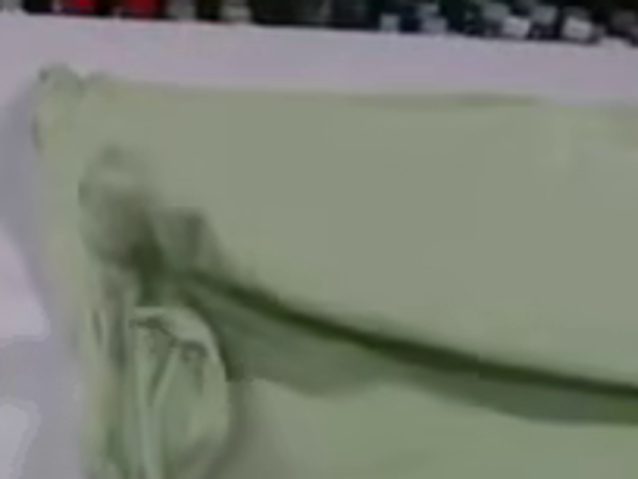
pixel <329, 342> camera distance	0.31 m
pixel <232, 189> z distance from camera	0.39 m
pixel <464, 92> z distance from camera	0.53 m
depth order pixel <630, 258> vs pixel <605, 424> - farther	pixel <630, 258>
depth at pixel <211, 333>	0.30 m
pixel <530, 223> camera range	0.41 m
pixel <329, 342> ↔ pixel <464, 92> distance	0.25 m
